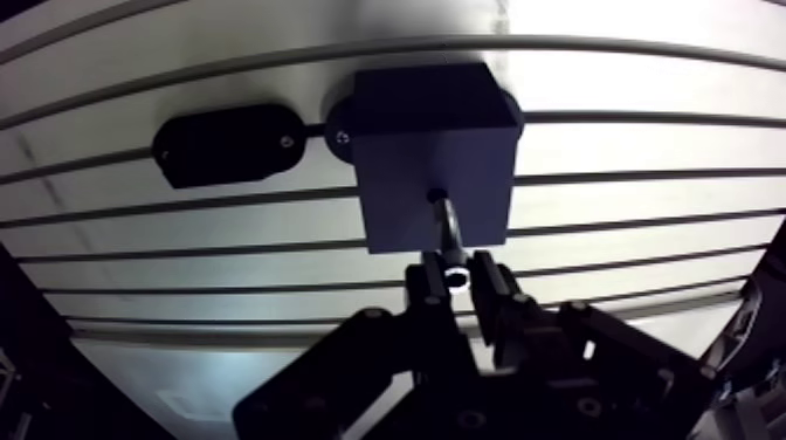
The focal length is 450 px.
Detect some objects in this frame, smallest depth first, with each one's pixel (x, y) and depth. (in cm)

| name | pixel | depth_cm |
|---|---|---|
| dark blue box | [415, 131] | 19.0 |
| black plastic bracket | [260, 142] | 25.8 |
| black plastic bracket | [337, 132] | 25.9 |

